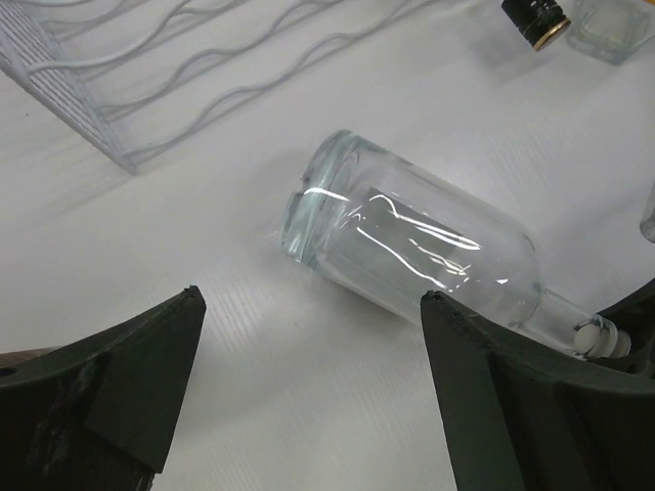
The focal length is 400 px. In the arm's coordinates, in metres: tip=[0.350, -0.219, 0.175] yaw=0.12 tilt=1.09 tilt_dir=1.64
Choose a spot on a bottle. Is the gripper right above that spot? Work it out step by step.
Bottle: at (608, 30)
Going straight down, the gripper lands at: (303, 319)
Error right in the picture ≈ 0.255 m
Error up in the picture ≈ 0.240 m
Picture right, in the arm's axes = (cos(yaw), sin(yaw)) = (cos(0.12), sin(0.12)) = (0.993, 0.120)
Picture up, in the arm's axes = (-sin(yaw), cos(yaw)) = (-0.120, 0.993)
Move = error right · picture right + error up · picture up = 0.255 · (0.993, 0.120) + 0.240 · (-0.120, 0.993) = (0.224, 0.269) m
New position = tip + move = (0.350, -0.219) + (0.224, 0.269) = (0.574, 0.050) m
Length of the move = √(0.224² + 0.269²) = 0.350 m
Lined up (within 0.02 m)? 0.350 ≥ 0.02, so no
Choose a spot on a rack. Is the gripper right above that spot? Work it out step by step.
Rack: at (74, 23)
Going straight down, the gripper lands at: (303, 319)
Error right in the picture ≈ -0.189 m
Error up in the picture ≈ 0.236 m
Picture right, in the arm's axes = (cos(yaw), sin(yaw)) = (cos(0.12), sin(0.12)) = (0.993, 0.120)
Picture up, in the arm's axes = (-sin(yaw), cos(yaw)) = (-0.120, 0.993)
Move = error right · picture right + error up · picture up = -0.189 · (0.993, 0.120) + 0.236 · (-0.120, 0.993) = (-0.216, 0.212) m
New position = tip + move = (0.350, -0.219) + (-0.216, 0.212) = (0.134, -0.007) m
Length of the move = √((-0.216)² + 0.212²) = 0.303 m
Lined up (within 0.02 m)? 0.303 ≥ 0.02, so no
